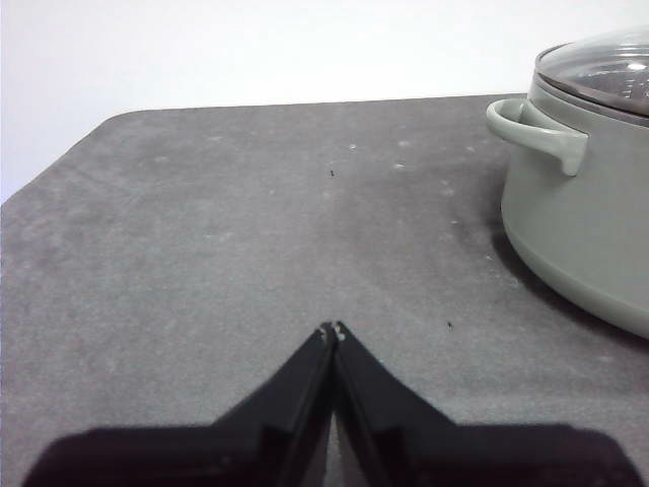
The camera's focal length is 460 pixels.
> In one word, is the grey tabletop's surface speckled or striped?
Speckled
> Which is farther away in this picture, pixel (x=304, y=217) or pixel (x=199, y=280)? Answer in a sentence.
That would be pixel (x=304, y=217).
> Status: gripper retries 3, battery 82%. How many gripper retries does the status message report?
The status message reports 3 gripper retries.
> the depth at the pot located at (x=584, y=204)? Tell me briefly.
Maybe 265 millimeters.
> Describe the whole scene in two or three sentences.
A grey-green pot with a handle and a clear lid sits at the right edge of a mottled grey surface, partly out of frame. The rest of the surface is mostly empty apart from a few small specks, with a plain white background behind it. Dark gripper fingers are visible at the bottom of the view.
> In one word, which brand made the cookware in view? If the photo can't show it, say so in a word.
Unknown
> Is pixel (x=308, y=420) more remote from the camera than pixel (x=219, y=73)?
No.
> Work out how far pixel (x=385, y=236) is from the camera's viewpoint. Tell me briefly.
400 millimeters.
